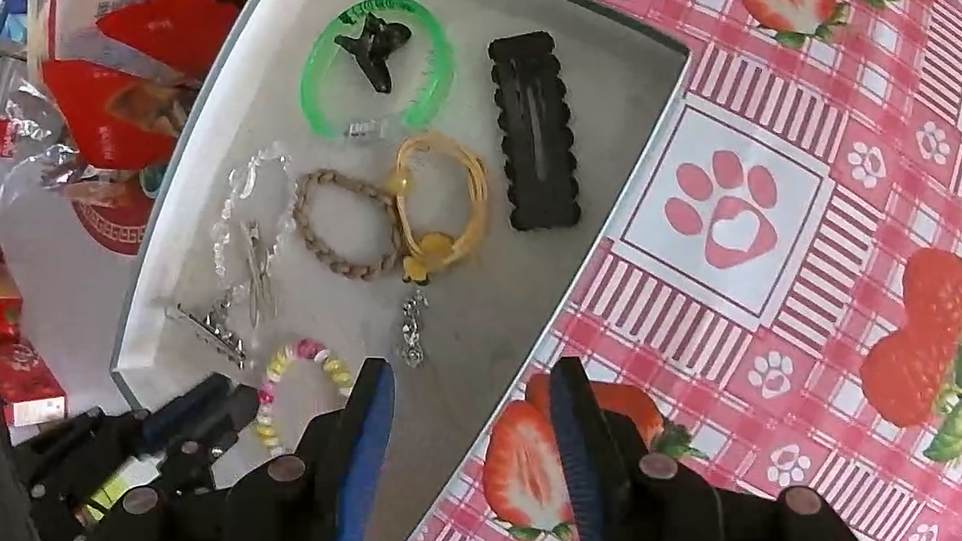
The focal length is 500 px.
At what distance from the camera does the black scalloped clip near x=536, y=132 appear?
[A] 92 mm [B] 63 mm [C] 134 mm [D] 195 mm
D
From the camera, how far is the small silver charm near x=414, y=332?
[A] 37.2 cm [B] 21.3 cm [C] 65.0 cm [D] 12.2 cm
B
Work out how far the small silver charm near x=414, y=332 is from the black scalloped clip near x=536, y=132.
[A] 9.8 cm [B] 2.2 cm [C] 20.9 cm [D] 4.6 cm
A
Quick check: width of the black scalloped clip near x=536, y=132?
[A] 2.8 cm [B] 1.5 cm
A
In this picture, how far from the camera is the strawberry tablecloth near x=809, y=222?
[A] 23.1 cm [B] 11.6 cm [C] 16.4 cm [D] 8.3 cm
C
